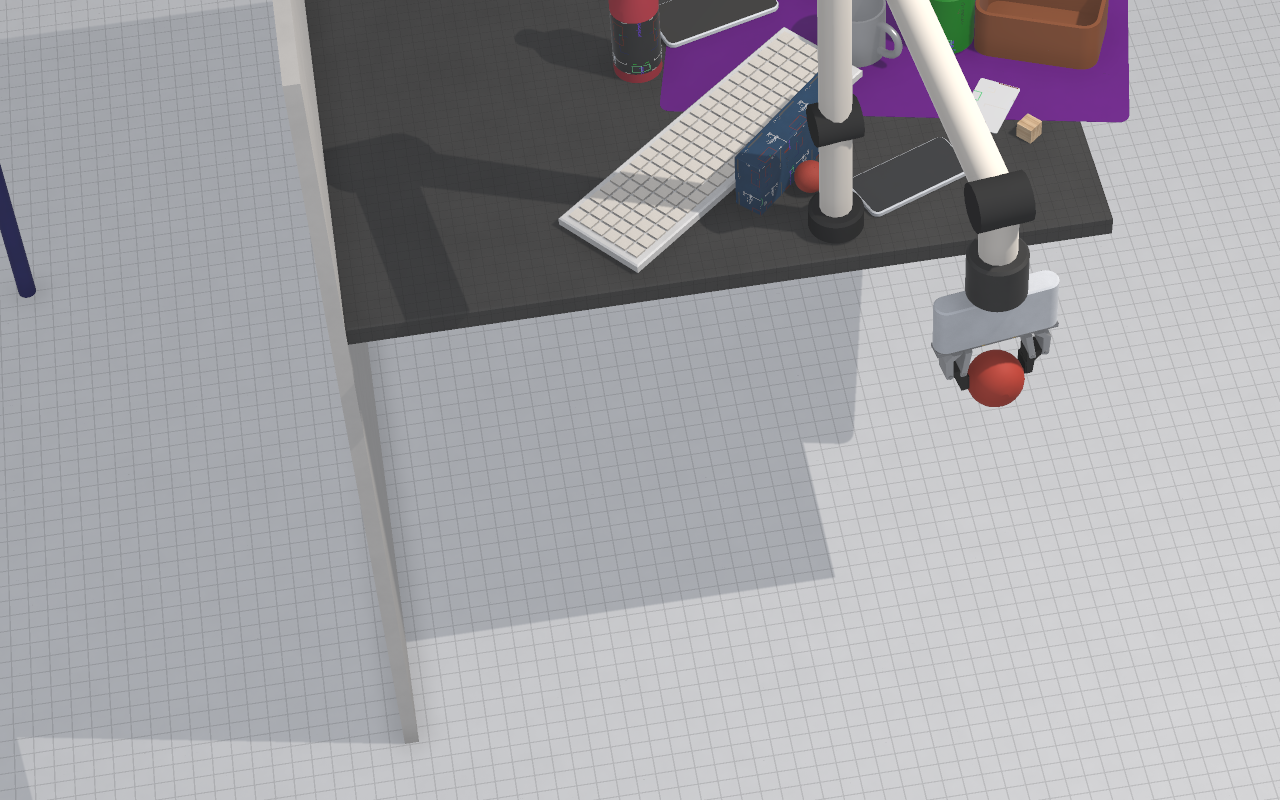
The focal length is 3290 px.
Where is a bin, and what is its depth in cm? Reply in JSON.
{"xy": [1042, 31], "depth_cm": 415.8}
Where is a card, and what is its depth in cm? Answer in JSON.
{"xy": [994, 101], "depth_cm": 416.1}
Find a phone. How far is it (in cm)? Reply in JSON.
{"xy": [707, 17], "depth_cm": 427.5}
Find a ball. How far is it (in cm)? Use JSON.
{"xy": [807, 176], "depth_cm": 404.7}
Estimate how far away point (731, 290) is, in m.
5.145
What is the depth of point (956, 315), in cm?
333.5
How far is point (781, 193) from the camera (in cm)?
407.4
